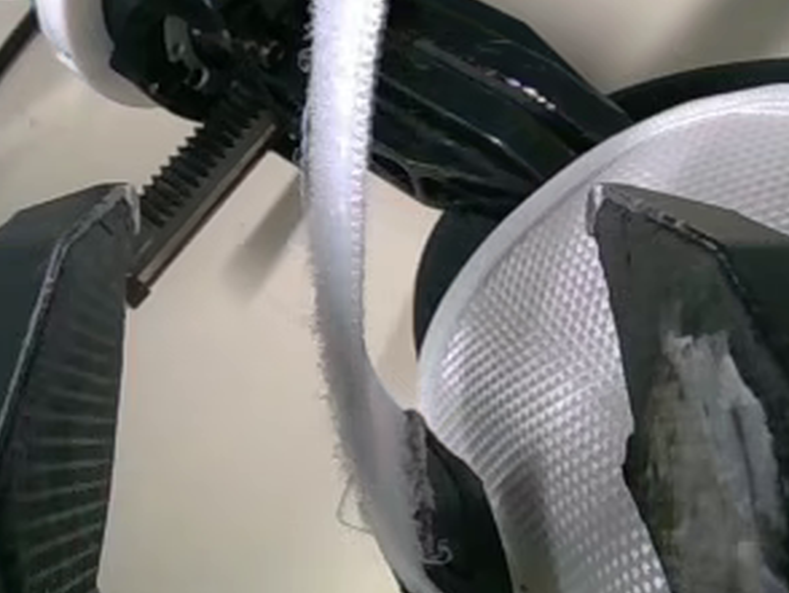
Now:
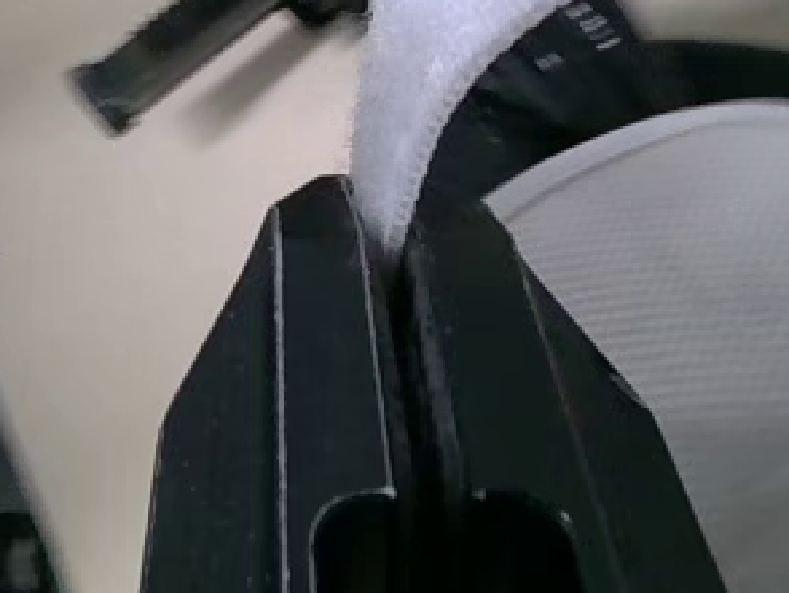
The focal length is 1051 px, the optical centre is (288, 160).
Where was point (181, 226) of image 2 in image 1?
[242, 378]
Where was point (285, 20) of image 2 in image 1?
[286, 163]
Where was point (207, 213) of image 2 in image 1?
[263, 359]
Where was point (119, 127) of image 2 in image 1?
[141, 297]
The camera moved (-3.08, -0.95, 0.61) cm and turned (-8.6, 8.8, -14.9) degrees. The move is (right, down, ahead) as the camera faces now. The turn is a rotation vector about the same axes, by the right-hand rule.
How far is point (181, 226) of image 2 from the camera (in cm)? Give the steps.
Same point in image 1: (242, 378)
Lens distortion: small
Without the rotation = (242, 378) rotated by (8.6, -8.8, 14.9) degrees = (47, 182)
Disparity in x = 47 - 181 = -134 px
Pixels from centre = 47 - 288 = -241 px
Depth = (focal length * move right - pixels from centre * move ahead) / disparity = (1051 * (-3.08) - (-241) * 0.61) / (-134) = (-3237.08 - (-147.01)) / (-134) = -3090.07 / (-134) = 23.1 cm
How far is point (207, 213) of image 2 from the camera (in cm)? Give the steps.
Same point in image 1: (263, 359)
Lens distortion: small
Without the rotation = (263, 359) rotated by (8.6, -8.8, 14.9) degrees = (72, 168)
Disparity in x = 72 - 207 = -135 px
Pixels from centre = 72 - 288 = -216 px
Depth = (focal length * move right - pixels from centre * move ahead) / disparity = (1051 * (-3.08) - (-216) * 0.61) / (-135) = (-3237.08 - (-131.76)) / (-135) = -3105.32 / (-135) = 23.0 cm
